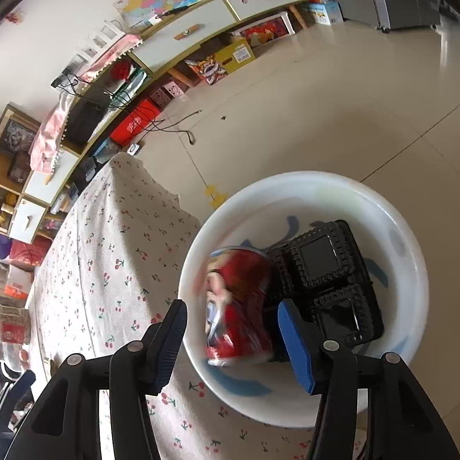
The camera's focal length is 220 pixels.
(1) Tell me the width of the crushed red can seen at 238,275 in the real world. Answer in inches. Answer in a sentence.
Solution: The crushed red can seen at 238,275 is approximately 1.6 in in width.
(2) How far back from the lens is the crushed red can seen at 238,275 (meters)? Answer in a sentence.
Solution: Measured from the camera, the crushed red can seen at 238,275 is 0.159 m away.
